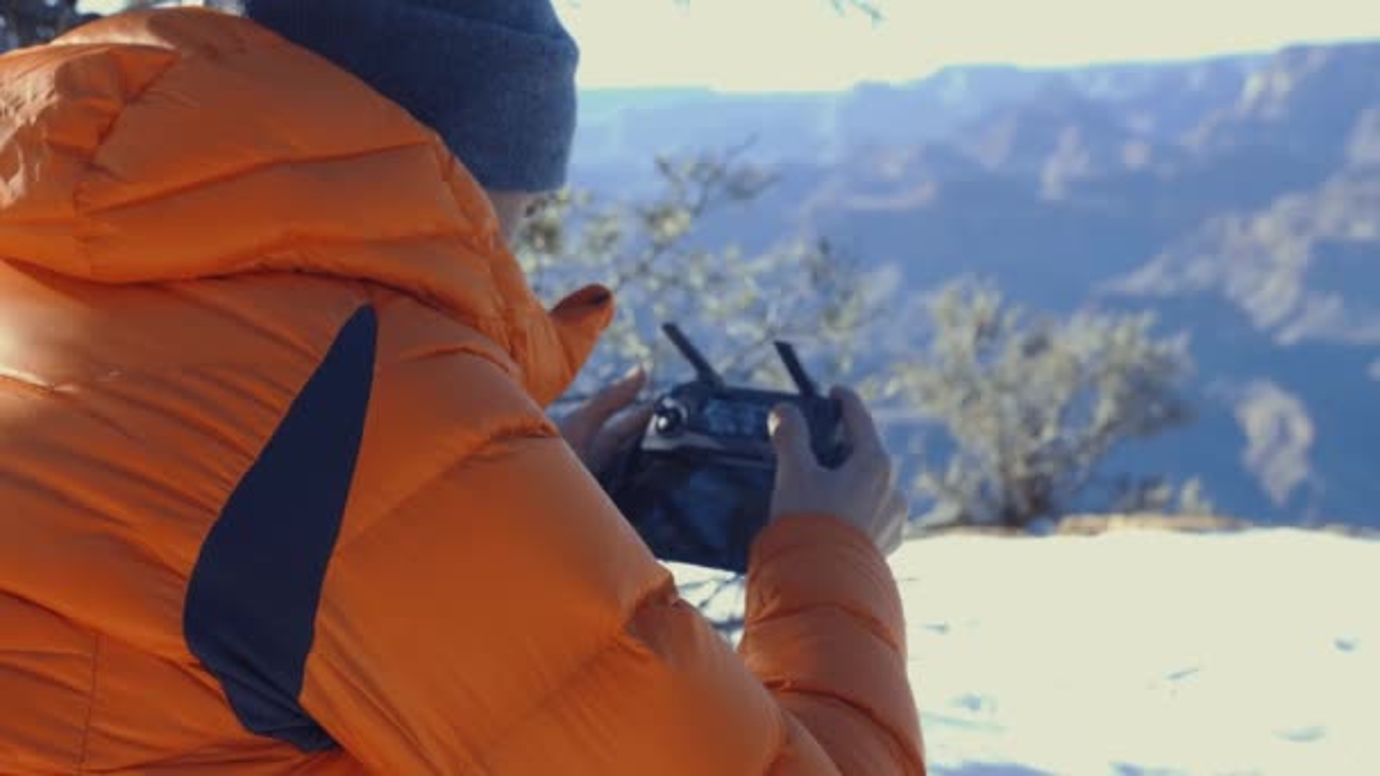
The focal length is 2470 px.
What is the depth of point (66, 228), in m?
1.353
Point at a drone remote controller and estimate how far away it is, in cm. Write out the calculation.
Location: (713, 461)
Edges: (643, 538), (802, 366)
Apparent size = √((802 − 643)² + (538 − 366)²) = 234 px
Physical size ≈ 17.0 cm
Depth = focal length × physical size / apparent size = 2470 × 17.0 / 234 = 179.4 cm
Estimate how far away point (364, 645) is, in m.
1.329
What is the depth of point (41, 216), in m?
1.360
